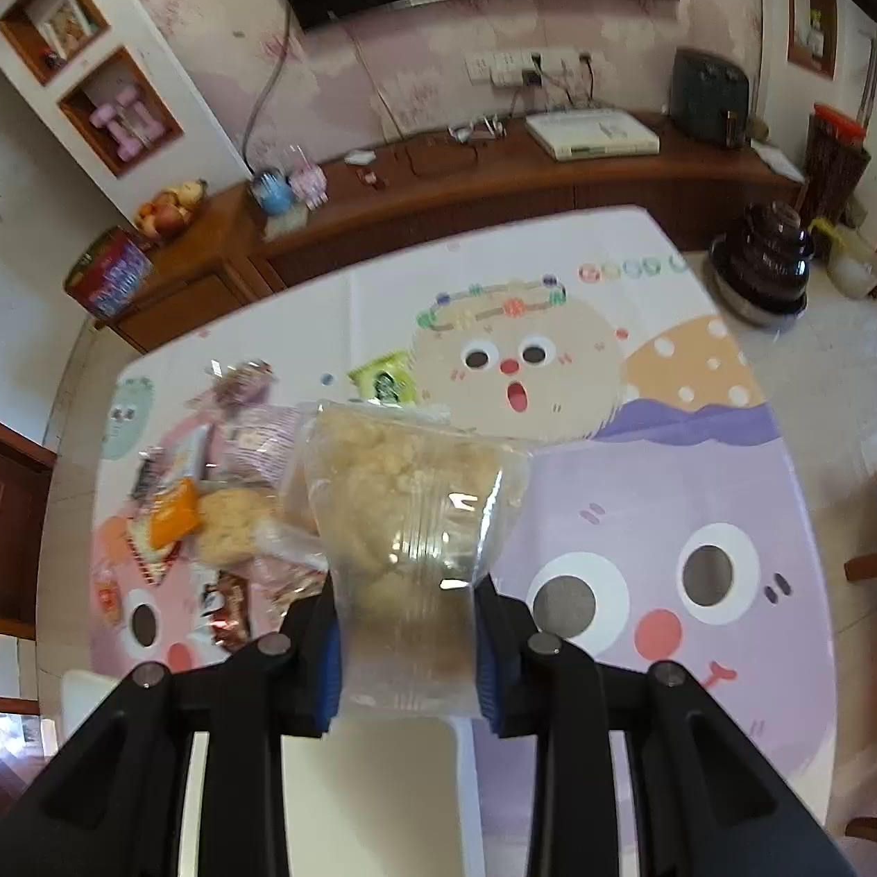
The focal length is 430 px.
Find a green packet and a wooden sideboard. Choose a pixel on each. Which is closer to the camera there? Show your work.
Green packet: at (384, 380), depth: about 31.9 cm
Wooden sideboard: at (438, 189), depth: about 89.8 cm
Comparison: 31.9 < 89.8
Answer: green packet
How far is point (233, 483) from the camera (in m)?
0.31
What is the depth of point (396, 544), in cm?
10.1
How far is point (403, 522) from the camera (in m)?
0.10
